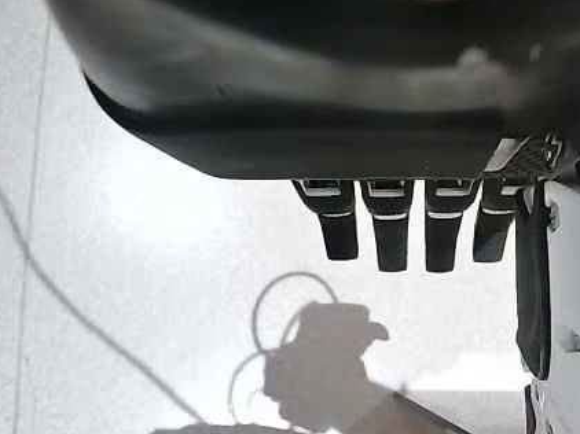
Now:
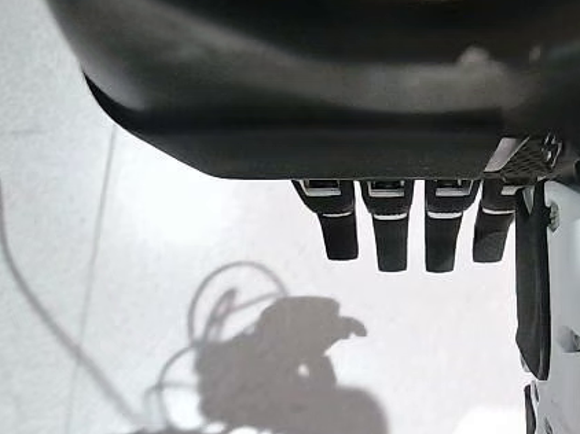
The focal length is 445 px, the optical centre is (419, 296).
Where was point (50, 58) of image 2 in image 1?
out of view
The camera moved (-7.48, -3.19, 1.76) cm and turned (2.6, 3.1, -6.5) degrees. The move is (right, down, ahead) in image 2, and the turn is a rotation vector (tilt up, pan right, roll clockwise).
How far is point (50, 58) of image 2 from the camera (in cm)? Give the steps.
Match in image 1: out of view, so can't triangulate
Depth ≈ 31.9 cm
